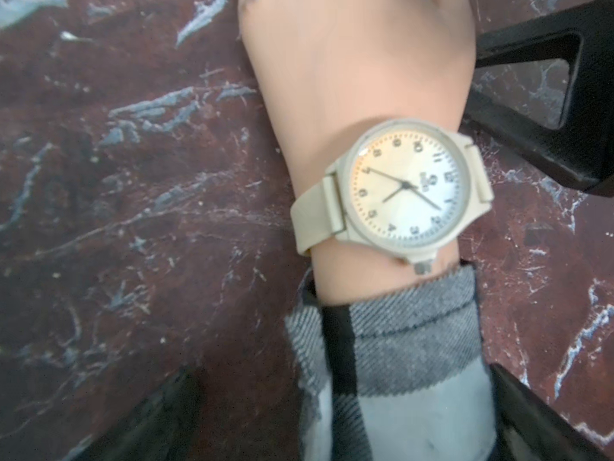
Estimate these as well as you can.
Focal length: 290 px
<question>Is 3.7 inches more than the distance from the fingertips to the watch located at (400, 192)? Write 1 for yes and 0 for no.</question>
<answer>1</answer>
<question>How far apart sideways are the gripper tips and the checked sleeve located at (395, 357), and in what direction, in inches?</question>
<answer>right 0.6 inches</answer>
<question>Camera-to-checked sleeve located at (395, 357) range, in inches?</question>
<answer>around 2.9 inches</answer>
<question>Gripper-frame vertical error to the checked sleeve located at (395, 357), in inches?</question>
<answer>up 0.9 inches</answer>
